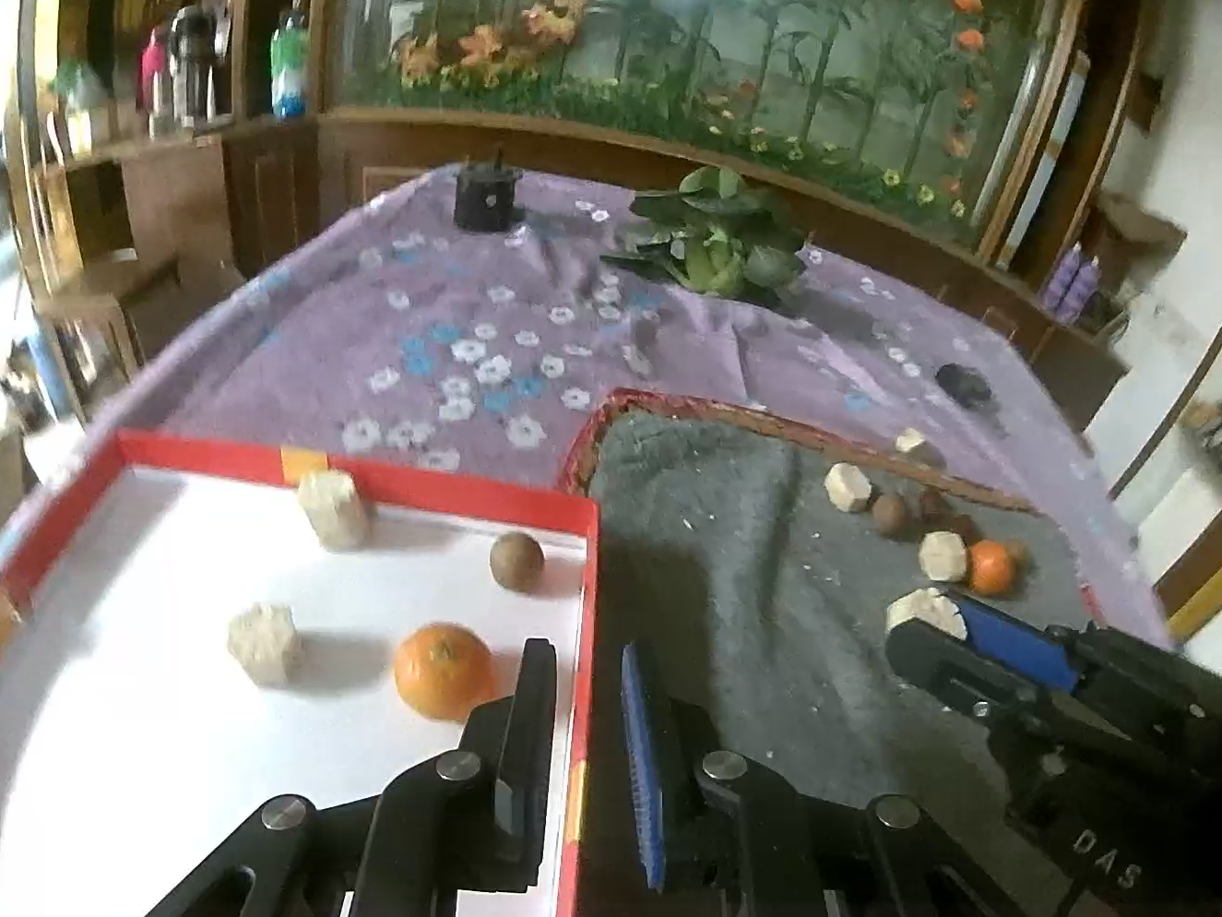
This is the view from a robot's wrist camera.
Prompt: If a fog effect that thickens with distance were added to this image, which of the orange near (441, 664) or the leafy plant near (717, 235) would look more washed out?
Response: the leafy plant

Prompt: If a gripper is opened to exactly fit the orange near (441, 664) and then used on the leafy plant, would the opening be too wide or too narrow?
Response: too narrow

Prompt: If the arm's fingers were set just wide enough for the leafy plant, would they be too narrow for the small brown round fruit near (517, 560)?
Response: no

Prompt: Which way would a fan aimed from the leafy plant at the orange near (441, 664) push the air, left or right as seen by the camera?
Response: left

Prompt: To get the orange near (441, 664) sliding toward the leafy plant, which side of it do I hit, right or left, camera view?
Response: left

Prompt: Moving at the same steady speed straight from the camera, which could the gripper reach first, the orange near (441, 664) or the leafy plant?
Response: the orange

